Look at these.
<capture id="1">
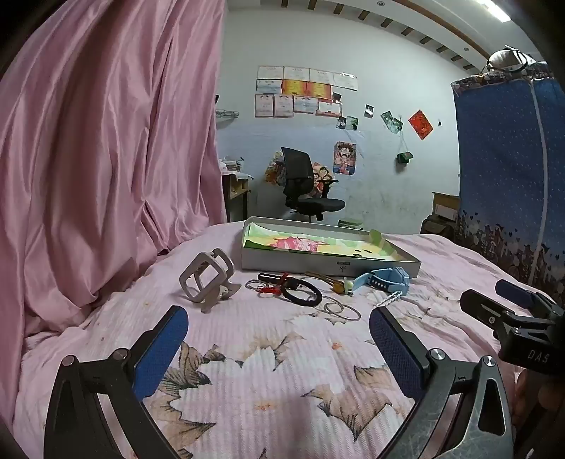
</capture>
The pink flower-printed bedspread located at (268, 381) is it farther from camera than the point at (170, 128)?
no
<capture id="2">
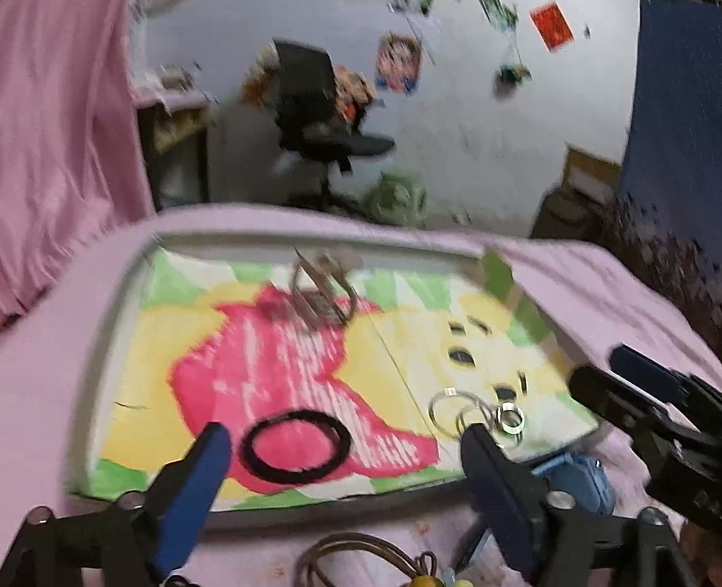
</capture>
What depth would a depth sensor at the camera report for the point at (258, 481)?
14.4 centimetres
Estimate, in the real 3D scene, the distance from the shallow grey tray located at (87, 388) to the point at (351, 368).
16.6 centimetres
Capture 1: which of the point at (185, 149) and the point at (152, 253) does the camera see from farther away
the point at (185, 149)
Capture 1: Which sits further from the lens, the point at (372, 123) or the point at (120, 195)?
the point at (372, 123)
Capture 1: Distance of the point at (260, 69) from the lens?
184.3 centimetres
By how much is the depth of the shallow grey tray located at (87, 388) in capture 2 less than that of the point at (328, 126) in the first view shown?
194.6 centimetres
